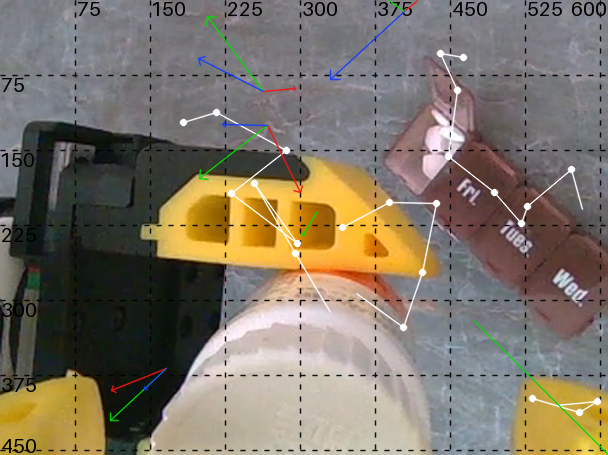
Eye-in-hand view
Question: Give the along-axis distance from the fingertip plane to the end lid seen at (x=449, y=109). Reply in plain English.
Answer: 205 millimetres along the approach axis.

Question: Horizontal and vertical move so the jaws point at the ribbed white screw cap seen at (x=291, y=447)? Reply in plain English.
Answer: Go 2 millimetres left and 1 millimetre down.

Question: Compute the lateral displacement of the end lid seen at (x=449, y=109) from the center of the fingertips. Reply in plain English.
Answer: About 62 millimetres right.

